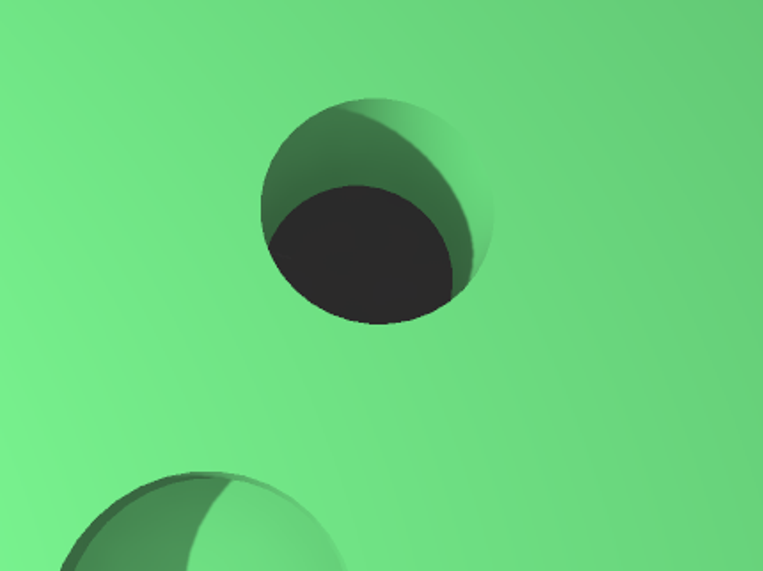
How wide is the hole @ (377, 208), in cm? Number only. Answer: 4.3
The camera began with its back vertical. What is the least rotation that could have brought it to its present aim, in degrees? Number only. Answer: 77
